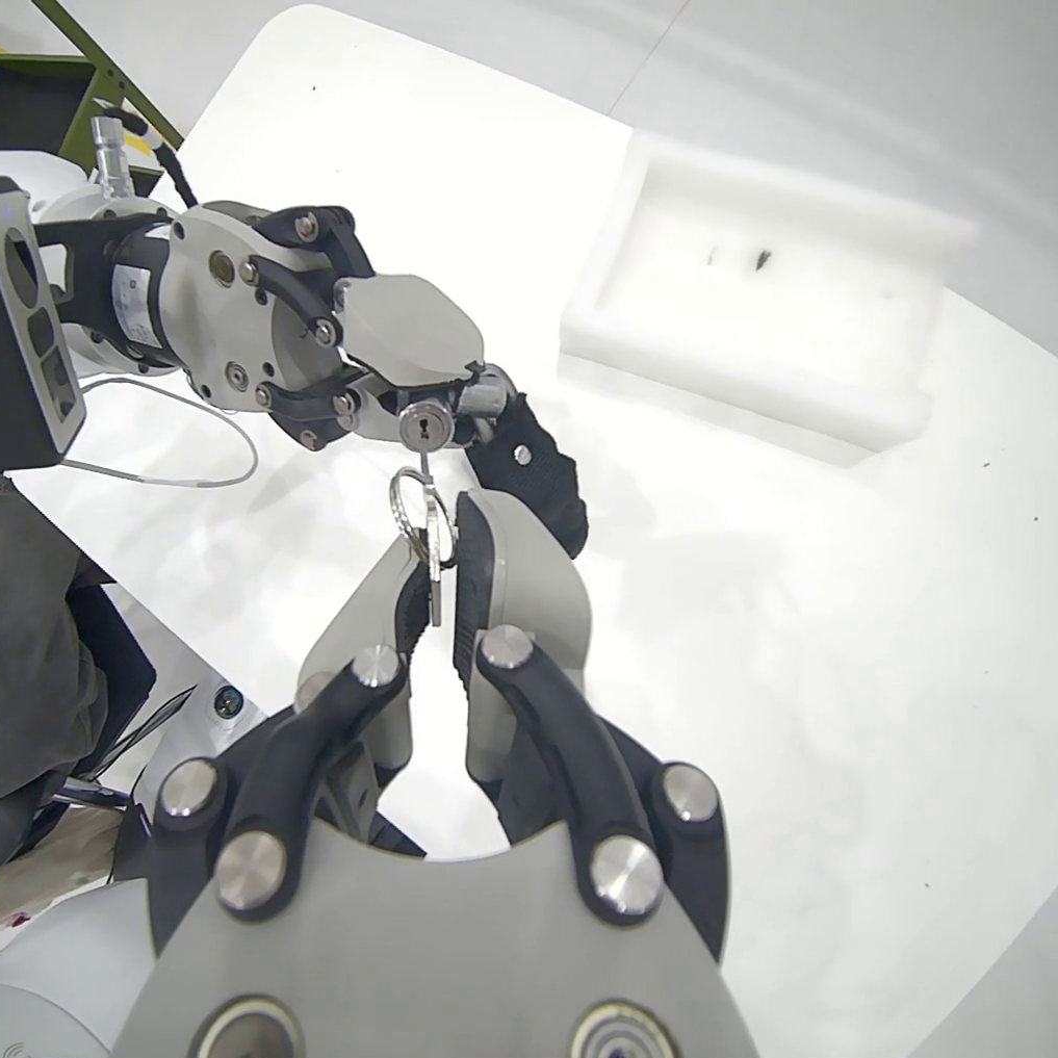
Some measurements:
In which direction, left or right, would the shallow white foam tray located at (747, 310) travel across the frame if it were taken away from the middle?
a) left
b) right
b) right
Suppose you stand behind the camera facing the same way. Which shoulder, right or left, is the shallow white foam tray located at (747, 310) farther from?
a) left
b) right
a) left
